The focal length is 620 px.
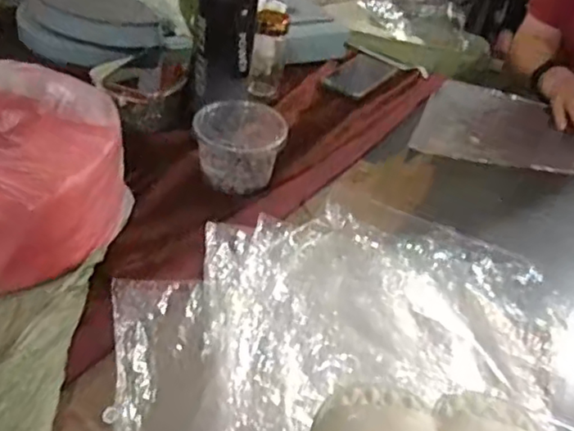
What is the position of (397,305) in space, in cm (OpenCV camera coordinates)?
(11.1, 9.0, 62.6)

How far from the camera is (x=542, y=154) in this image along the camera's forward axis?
89.0 cm

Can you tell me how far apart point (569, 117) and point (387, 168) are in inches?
13.47

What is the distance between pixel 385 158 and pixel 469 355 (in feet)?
1.074

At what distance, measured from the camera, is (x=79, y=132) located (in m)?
0.570

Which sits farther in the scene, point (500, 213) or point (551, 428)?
point (500, 213)

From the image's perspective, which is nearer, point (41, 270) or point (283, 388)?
point (283, 388)

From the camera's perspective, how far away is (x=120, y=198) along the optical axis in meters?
0.641

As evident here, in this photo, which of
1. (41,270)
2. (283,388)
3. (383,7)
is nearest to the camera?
(283,388)

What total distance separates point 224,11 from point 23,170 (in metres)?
0.347

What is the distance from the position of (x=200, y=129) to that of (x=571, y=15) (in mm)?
748

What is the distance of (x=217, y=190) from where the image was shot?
0.738m

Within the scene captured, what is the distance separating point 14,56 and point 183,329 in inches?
13.17

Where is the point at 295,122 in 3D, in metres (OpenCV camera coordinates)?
(0.011, -0.131, 0.869)

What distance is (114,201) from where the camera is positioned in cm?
62.7

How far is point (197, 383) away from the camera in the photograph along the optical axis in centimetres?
52.2

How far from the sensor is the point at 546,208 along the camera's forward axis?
81.0cm

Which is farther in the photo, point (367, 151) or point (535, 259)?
point (367, 151)

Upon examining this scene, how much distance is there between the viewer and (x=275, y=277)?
0.625 m

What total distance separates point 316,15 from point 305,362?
29.24 inches

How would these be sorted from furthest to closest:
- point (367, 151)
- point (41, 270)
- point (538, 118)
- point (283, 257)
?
point (538, 118) → point (367, 151) → point (283, 257) → point (41, 270)

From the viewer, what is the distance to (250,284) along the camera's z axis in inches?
24.01

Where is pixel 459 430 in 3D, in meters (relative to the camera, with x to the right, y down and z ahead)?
(0.138, 0.172, 0.503)
